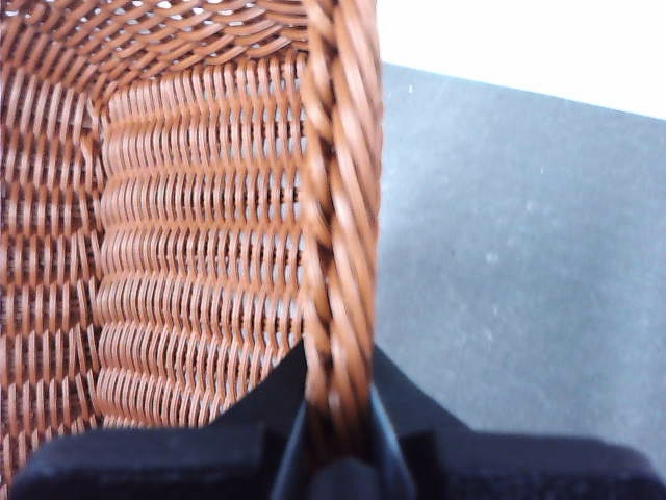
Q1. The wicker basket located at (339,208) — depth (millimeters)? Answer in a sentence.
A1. Seen from the camera, the wicker basket located at (339,208) lies at a depth of 93mm.

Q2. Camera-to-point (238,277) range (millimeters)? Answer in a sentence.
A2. The z-distance from the camera to point (238,277) is 205mm.

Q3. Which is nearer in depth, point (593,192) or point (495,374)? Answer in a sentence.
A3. Depth-wise, of point (593,192) and point (495,374), the nearer is point (495,374).

